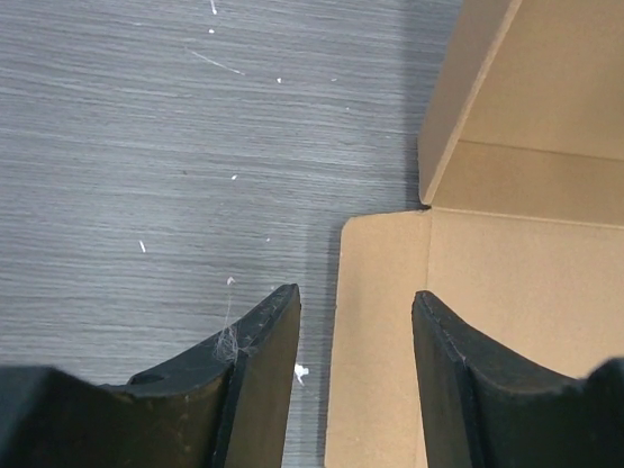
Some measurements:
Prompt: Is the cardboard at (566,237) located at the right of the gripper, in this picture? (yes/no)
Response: Yes.

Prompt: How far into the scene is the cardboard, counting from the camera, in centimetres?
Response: That's 30.1cm.

